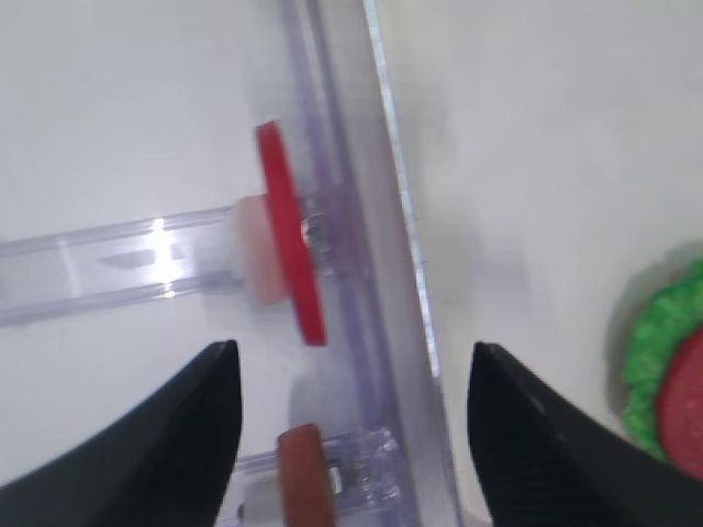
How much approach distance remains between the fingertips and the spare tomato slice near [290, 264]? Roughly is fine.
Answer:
About 4 cm along the axis.
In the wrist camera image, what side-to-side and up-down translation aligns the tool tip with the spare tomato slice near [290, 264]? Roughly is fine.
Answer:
2 cm left and 1 cm up should do it.
